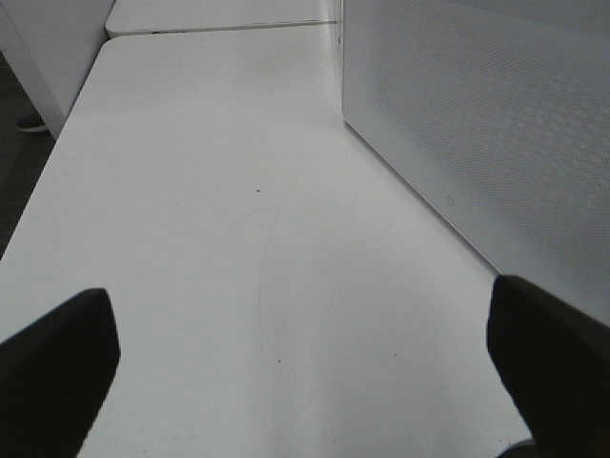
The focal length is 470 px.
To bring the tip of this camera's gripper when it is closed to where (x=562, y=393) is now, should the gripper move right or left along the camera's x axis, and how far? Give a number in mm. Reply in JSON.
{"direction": "right", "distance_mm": 51}

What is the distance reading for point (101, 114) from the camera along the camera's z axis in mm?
596

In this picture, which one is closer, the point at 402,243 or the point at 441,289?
the point at 441,289

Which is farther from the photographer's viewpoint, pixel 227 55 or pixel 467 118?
pixel 227 55

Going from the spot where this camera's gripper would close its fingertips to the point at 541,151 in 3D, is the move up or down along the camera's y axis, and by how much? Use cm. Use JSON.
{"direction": "up", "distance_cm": 6.9}

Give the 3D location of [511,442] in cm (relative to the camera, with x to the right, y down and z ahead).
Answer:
(14.3, 16.1, 32.6)

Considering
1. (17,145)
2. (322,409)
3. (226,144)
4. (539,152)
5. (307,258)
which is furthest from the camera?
(17,145)

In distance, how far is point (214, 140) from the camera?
55.3cm

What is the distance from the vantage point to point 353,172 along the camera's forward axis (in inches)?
19.92

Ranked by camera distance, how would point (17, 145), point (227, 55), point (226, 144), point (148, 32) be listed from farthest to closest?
point (17, 145), point (148, 32), point (227, 55), point (226, 144)

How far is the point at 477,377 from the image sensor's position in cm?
35.7

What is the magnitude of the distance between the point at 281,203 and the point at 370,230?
9.5 cm

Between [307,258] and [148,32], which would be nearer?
[307,258]

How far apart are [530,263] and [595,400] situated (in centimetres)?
30.8

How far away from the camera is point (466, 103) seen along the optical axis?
352 mm

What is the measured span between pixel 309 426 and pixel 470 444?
4.40 inches

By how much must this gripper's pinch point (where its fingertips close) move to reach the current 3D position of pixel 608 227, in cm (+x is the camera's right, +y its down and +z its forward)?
(18.4, -2.0, 16.5)

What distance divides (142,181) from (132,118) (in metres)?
0.12

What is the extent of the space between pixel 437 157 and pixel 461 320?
0.14 m

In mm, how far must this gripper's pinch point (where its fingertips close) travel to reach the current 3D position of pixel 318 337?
274

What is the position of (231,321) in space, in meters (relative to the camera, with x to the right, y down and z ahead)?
(-0.061, 0.096, 0.399)

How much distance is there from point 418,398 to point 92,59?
2.029 feet

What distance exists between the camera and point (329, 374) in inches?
14.36

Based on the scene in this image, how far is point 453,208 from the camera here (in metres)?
0.43

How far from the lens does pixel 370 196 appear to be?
0.48m

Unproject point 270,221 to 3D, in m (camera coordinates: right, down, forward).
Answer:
(-0.033, 0.014, 0.468)

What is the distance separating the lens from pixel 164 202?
0.49 meters
